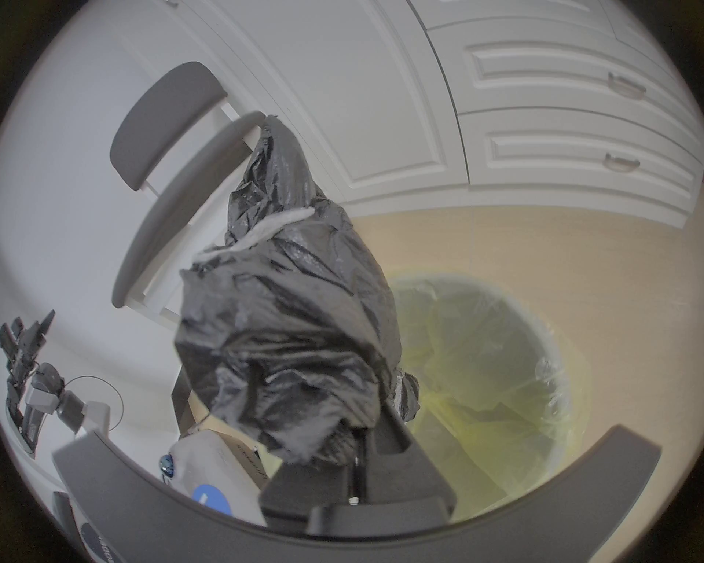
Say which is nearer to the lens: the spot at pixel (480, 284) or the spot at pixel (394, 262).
The spot at pixel (480, 284) sits closer.

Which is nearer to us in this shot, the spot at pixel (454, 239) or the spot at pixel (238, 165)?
The spot at pixel (238, 165).

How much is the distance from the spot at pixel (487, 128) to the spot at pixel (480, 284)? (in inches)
I'd say 15.5 inches.

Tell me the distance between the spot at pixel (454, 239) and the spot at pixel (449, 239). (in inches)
I get 0.5 inches.

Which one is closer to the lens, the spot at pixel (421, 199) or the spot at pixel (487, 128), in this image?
The spot at pixel (487, 128) sits closer.

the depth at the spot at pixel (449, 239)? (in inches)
I'd estimate 18.0 inches.

